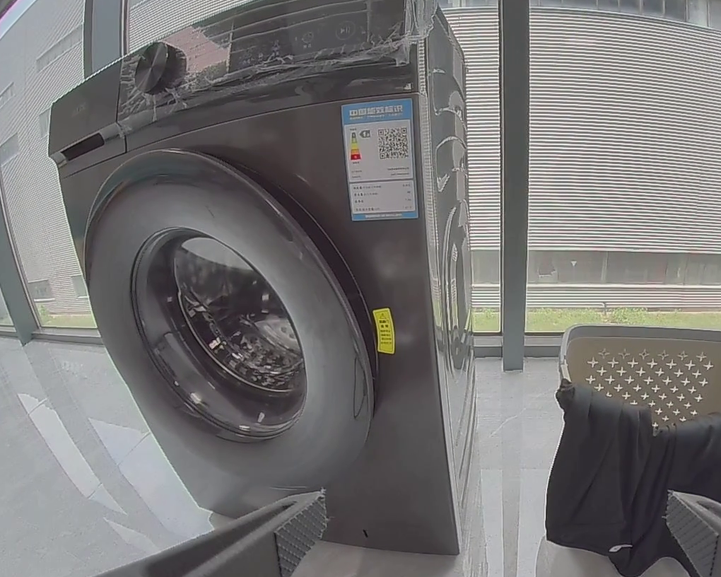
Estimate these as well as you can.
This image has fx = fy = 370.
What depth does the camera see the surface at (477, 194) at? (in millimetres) Its depth is about 1022mm.
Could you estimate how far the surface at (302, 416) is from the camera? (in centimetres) Around 47.5cm.
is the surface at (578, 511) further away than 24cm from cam yes
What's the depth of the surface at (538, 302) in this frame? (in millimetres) Around 1117mm.
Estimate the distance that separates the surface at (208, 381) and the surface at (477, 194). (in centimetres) Close to 83.0cm.
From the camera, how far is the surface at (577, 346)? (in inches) Depth: 22.6in.
